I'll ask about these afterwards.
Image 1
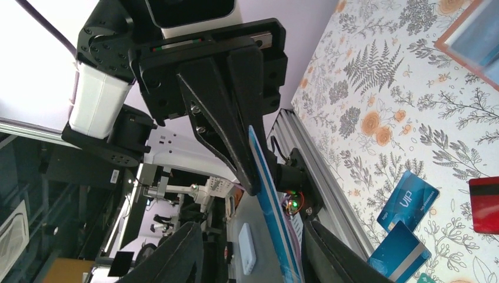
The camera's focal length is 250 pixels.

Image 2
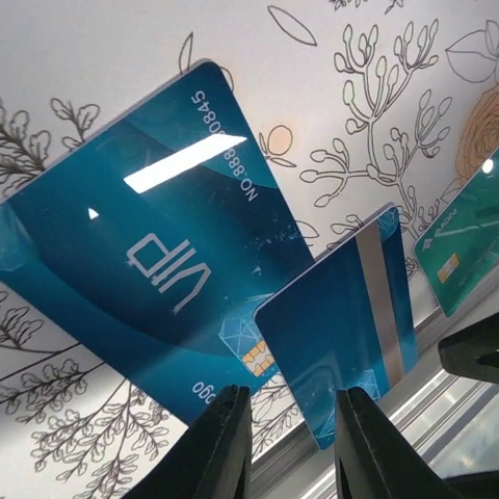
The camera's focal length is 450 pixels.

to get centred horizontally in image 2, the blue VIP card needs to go right.
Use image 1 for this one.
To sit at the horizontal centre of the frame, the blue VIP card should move left.
